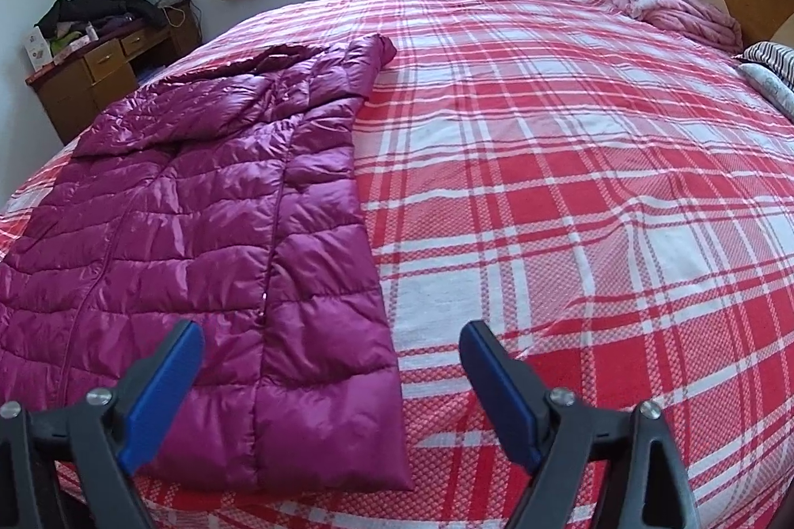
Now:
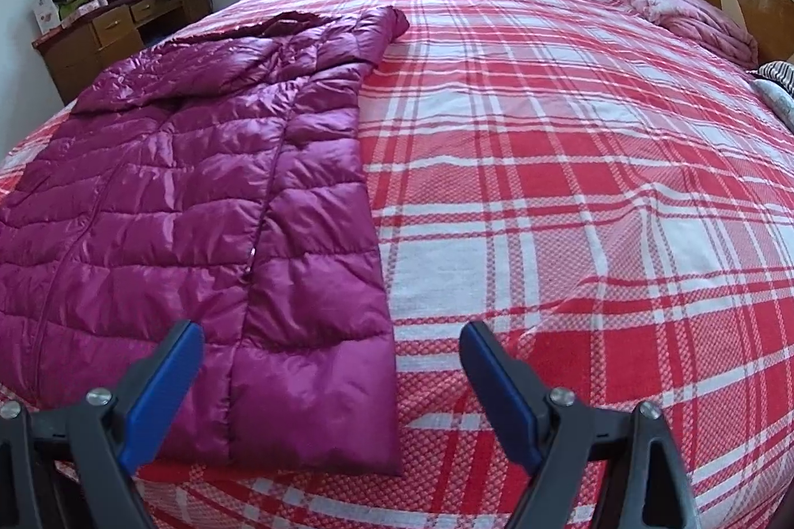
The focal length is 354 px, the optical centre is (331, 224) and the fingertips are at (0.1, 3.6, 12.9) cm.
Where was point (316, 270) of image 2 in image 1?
[324, 311]
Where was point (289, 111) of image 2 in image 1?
[287, 153]
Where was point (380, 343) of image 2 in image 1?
[386, 375]
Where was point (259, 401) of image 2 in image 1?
[281, 434]
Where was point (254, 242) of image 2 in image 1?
[265, 287]
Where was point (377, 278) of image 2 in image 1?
[380, 315]
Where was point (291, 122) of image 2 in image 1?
[290, 164]
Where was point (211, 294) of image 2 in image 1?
[229, 338]
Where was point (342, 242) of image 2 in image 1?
[346, 283]
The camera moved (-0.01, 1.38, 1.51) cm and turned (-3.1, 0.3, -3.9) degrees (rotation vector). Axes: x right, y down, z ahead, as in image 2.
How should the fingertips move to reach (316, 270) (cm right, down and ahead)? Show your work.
Match in image 1: (324, 311)
Lens distortion: too large to triangulate
Depth by eye ≈ 17.3 cm
Right of the camera = (x - centre x) · depth / focal length = (316 - 331) · 17.3 / 354 = -0.7 cm
Down from the camera = (y - centre y) · depth / focal length = (270 - 224) · 17.3 / 354 = 2.2 cm
From the fingertips = (right, down, depth) - fingertips = (-0.7, 2.2, 17.3) - (0.1, 3.6, 12.9) = (-0.8, -1.4, 4.4) cm
Between the fingers? no
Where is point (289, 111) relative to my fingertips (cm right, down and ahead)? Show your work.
Match in image 1: (287, 153)
Lens distortion: too large to triangulate
Depth by eye ≈ 28.6 cm
Right of the camera ≈ -3.5 cm
Down from the camera ≈ -9.5 cm
From the fingertips = (right, down, depth) - fingertips = (-3.5, -9.5, 28.6) - (0.1, 3.6, 12.9) = (-3.6, -13.1, 15.7) cm
Between the fingers? no
